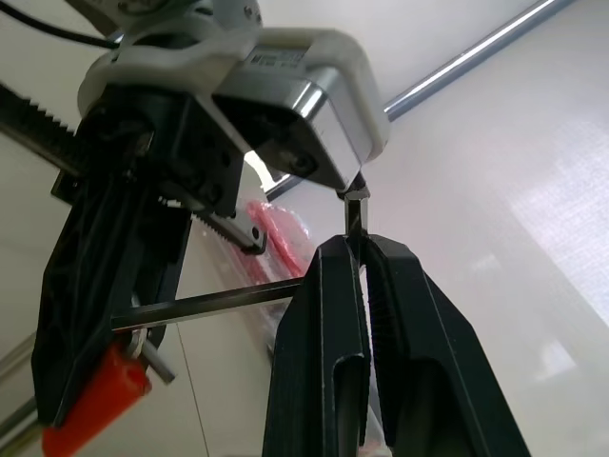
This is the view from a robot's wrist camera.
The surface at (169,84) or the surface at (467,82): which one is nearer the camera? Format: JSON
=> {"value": "surface at (169,84)"}
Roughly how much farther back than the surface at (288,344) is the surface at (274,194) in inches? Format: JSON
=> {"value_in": 34.8}
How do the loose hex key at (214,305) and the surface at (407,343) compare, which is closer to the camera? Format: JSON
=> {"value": "surface at (407,343)"}
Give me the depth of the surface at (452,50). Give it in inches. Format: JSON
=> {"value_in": 33.9}
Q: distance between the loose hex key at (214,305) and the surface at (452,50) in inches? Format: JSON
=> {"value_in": 37.5}
